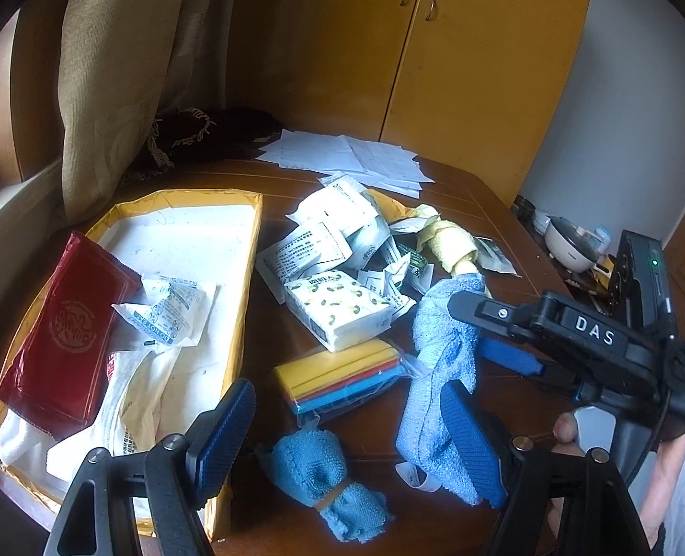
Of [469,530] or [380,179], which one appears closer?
[469,530]

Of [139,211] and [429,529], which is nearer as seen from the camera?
[429,529]

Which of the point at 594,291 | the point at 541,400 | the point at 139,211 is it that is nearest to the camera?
the point at 541,400

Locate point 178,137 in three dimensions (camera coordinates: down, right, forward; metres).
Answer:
(-0.252, -0.285, 0.417)

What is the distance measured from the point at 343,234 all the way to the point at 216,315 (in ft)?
0.441

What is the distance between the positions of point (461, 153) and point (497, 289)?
1.648 ft

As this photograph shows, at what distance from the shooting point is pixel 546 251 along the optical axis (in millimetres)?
1018

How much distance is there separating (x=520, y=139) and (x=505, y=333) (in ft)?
2.448

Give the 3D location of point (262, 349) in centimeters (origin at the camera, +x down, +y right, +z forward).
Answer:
(5.2, -5.9, 20.7)

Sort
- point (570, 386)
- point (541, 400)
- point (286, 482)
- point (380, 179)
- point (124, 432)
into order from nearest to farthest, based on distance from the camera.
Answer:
1. point (124, 432)
2. point (286, 482)
3. point (570, 386)
4. point (541, 400)
5. point (380, 179)

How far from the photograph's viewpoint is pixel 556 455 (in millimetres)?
56

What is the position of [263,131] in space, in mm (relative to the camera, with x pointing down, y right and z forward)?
(-327, -175, 581)

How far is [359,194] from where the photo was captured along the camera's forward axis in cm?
28.6

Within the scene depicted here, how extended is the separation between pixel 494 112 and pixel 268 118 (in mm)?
554

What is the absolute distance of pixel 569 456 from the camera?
0.055 m

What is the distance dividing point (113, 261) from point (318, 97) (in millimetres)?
588

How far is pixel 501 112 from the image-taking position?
1.919ft

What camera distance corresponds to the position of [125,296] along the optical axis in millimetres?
189

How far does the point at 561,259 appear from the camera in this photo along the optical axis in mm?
948

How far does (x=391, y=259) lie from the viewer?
29.0 centimetres

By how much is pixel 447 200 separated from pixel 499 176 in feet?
1.161

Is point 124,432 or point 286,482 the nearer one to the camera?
point 124,432

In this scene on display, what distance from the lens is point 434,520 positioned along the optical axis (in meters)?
0.133
